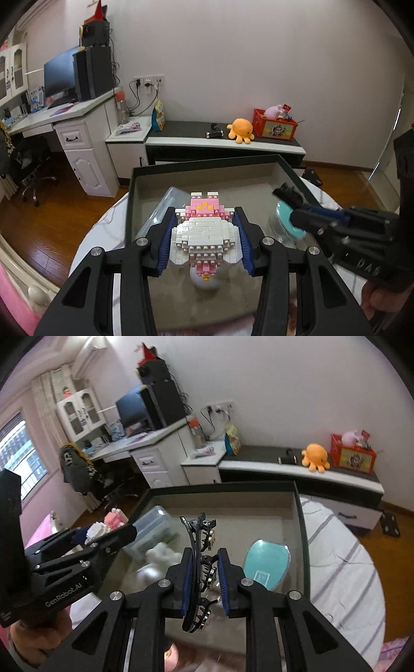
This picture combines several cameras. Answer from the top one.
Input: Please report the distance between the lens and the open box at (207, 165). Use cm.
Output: 27.6
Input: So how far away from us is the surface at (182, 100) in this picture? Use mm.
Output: 1179
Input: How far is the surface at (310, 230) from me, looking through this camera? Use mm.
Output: 109
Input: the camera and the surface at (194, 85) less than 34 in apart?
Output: no
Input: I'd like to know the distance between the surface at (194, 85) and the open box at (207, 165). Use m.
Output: 1.052
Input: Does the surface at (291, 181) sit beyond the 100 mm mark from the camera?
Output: yes
